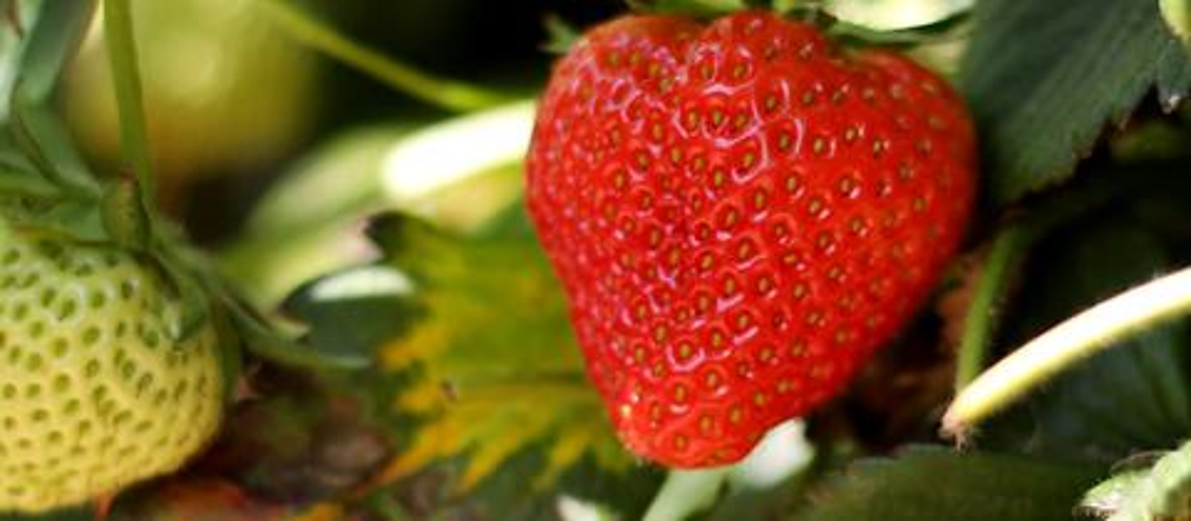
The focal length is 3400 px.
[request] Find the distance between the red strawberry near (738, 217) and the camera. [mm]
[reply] Around 279 millimeters
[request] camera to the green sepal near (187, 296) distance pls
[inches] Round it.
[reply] Around 11 inches
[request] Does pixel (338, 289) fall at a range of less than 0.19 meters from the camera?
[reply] Nope
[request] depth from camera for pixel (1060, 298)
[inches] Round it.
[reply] Around 12 inches
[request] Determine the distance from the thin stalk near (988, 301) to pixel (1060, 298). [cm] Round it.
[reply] Around 1 centimeter
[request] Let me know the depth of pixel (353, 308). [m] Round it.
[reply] Around 0.31 meters
